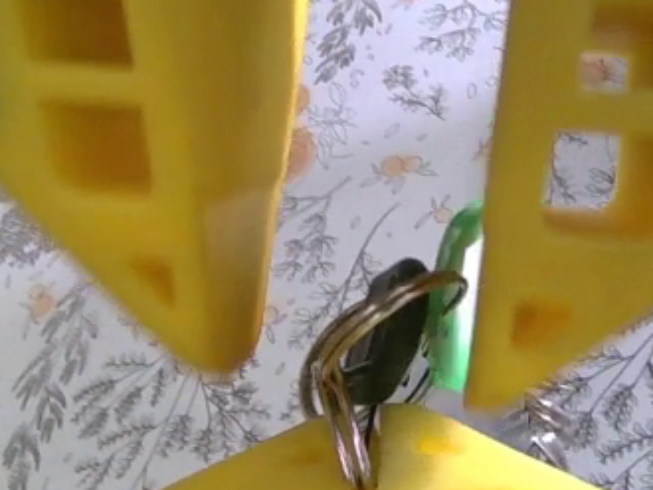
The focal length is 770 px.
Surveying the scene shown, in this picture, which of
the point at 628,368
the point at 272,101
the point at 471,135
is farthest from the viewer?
the point at 471,135

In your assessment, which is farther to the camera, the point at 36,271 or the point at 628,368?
the point at 36,271

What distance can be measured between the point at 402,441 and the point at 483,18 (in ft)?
1.219

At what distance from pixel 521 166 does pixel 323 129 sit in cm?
34.9

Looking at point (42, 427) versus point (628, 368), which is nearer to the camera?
point (628, 368)

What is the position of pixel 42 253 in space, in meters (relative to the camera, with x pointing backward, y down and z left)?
(-0.424, 0.004, 0.153)

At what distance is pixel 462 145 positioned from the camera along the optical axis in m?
0.366

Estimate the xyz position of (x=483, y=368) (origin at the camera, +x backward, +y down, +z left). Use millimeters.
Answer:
(-72, 11, -15)

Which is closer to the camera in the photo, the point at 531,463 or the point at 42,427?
the point at 531,463

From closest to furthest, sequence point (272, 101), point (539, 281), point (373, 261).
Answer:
1. point (539, 281)
2. point (272, 101)
3. point (373, 261)

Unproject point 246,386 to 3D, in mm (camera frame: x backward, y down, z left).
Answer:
(-329, 58, 33)

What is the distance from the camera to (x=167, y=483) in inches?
12.44

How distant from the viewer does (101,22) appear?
0.231 ft

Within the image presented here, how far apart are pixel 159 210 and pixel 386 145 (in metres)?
0.318

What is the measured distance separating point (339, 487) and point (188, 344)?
0.067 feet

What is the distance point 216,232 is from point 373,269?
267 mm

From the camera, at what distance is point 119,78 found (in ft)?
0.220

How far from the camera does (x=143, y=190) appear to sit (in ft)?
0.246

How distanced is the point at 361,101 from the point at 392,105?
20 millimetres

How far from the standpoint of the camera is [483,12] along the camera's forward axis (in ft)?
1.370

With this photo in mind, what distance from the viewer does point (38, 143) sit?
71 millimetres

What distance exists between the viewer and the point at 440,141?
37.3 cm

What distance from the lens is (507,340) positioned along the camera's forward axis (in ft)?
0.231
